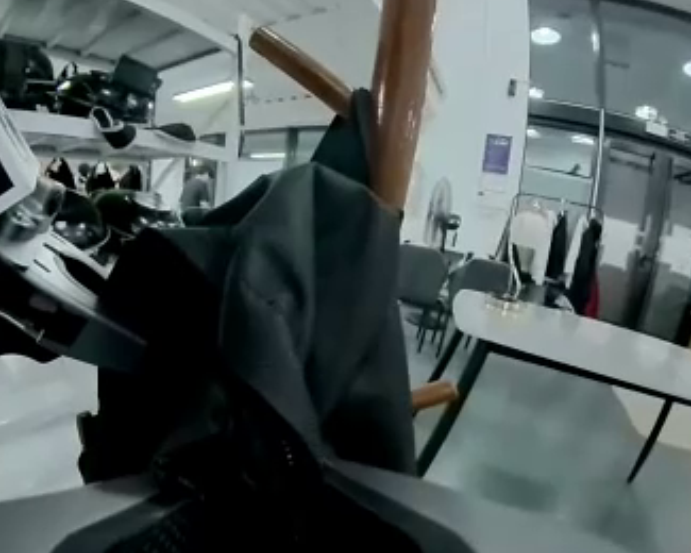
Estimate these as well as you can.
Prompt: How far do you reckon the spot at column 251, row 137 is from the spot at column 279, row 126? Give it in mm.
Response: The distance is about 862 mm.

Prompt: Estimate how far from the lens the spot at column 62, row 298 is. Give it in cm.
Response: Roughly 11.2 cm from the viewpoint.

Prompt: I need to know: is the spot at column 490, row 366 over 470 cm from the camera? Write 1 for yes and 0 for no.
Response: 0

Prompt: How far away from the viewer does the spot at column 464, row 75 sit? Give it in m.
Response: Approximately 3.613 m.

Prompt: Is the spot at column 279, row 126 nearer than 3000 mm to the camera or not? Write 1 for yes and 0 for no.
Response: 0

